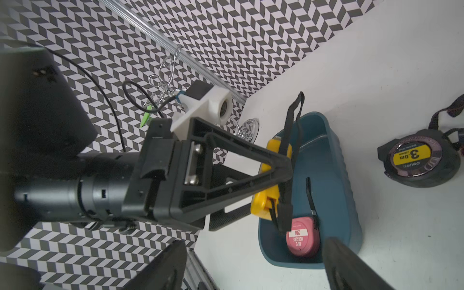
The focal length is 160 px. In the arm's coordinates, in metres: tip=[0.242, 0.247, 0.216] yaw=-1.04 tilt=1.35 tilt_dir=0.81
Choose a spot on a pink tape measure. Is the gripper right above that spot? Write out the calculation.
Pink tape measure: pixel (303, 238)
Where the gripper would land: (380, 279)
Offset right in the image: about -0.077 m
Offset up in the image: about 0.056 m
Image right, in the arm's axes = (cos(yaw), sin(yaw)) = (cos(-1.04), sin(-1.04)) = (0.506, -0.862)
Image up, in the arm's axes = (-sin(yaw), cos(yaw)) = (0.862, 0.506)
Move = offset right * image right + offset up * image up = -0.077 * (0.506, -0.862) + 0.056 * (0.862, 0.506) = (0.009, 0.095) m
Target = tip + move = (0.242, 0.247) + (0.009, 0.095) = (0.251, 0.342) m
Length of the move = sqrt(0.009^2 + 0.095^2) = 0.095 m
Lined up (within 0.02 m)? 0.095 >= 0.02, so no
